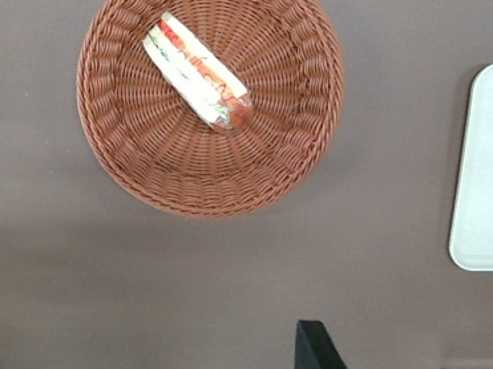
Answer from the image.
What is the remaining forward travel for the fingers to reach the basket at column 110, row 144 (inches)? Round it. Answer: 17 inches.
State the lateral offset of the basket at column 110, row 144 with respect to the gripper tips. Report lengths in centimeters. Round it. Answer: Left: 7 centimeters.
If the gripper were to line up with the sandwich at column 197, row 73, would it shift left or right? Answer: Right.
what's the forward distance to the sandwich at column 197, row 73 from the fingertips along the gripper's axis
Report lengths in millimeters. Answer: 370 millimeters.
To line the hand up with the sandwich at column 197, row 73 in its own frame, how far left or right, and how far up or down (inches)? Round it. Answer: Right: 1 inch; up: 3 inches.
